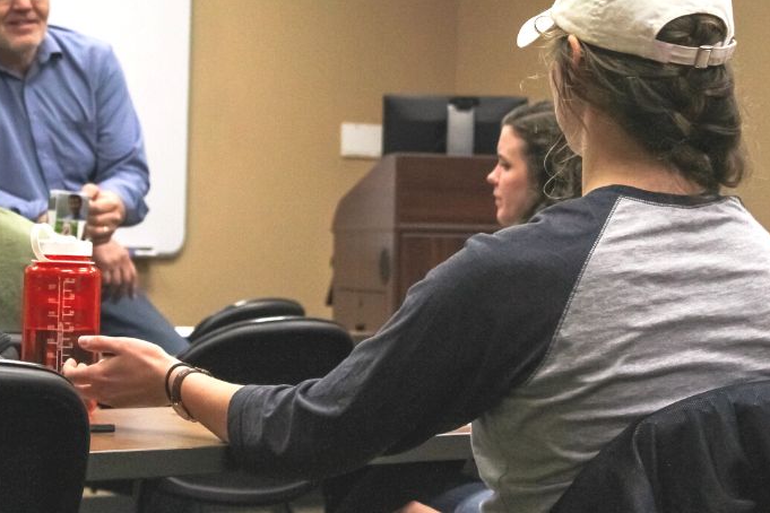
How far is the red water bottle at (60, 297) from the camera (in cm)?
151.5
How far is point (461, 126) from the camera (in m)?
4.75
